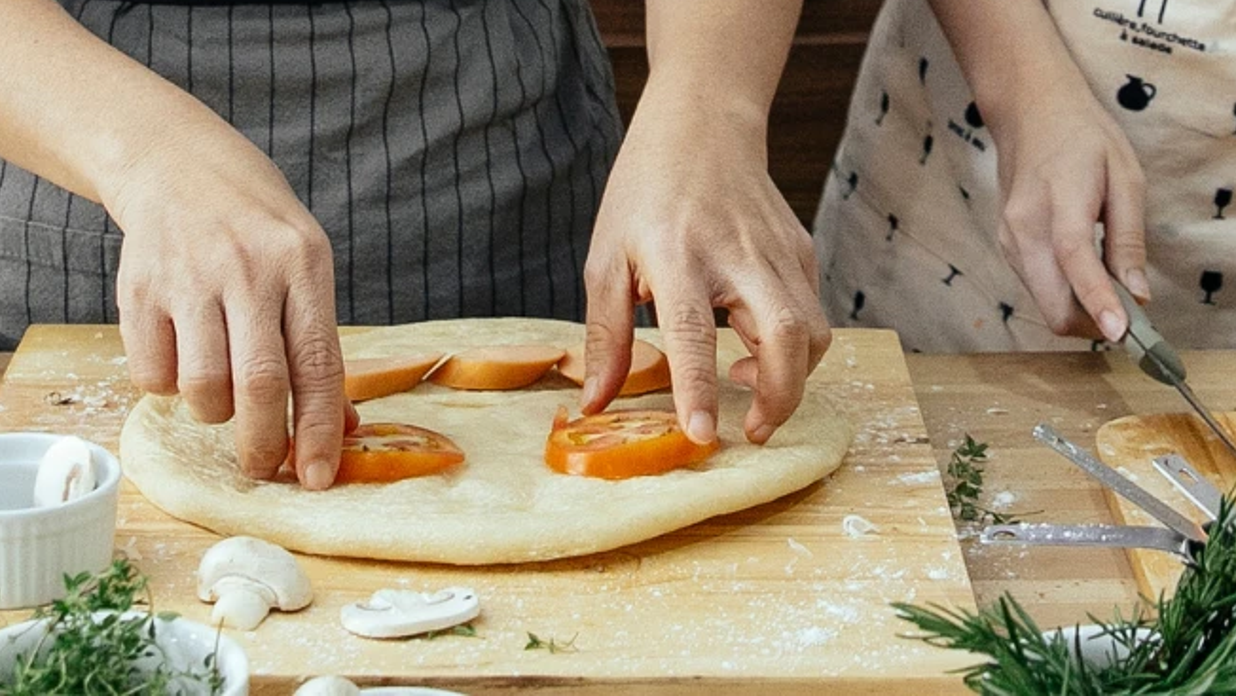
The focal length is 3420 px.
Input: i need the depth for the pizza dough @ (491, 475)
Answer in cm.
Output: 144.2 centimetres or so.
